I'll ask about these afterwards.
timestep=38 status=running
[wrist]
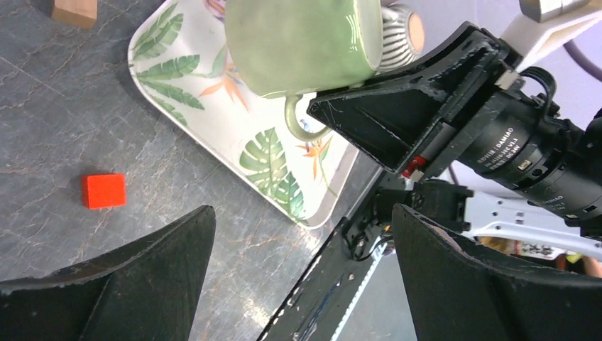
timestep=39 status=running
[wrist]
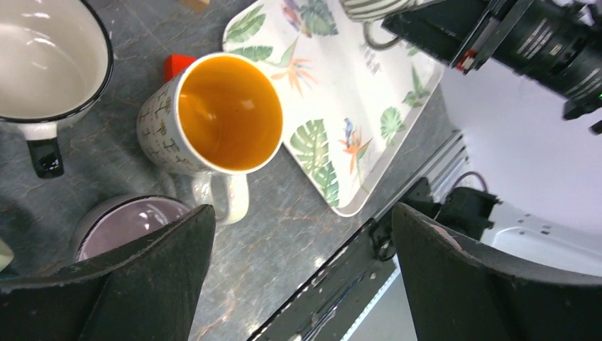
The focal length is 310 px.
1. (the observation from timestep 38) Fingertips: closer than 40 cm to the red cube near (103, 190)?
Yep.
